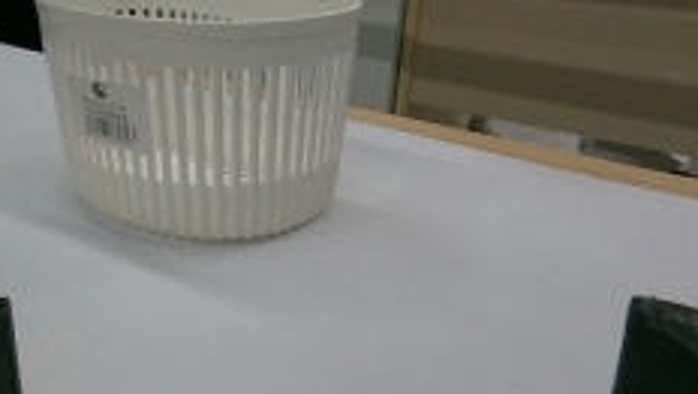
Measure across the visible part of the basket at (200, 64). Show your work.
Physical size ≈ 13.8 cm
Edge pixels: (59, 113), (352, 54)
Apparent size = √((352 − 59)² + (113 − 54)²) = 299 px
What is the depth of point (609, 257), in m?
0.306
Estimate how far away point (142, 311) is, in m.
0.263
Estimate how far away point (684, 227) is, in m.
0.335
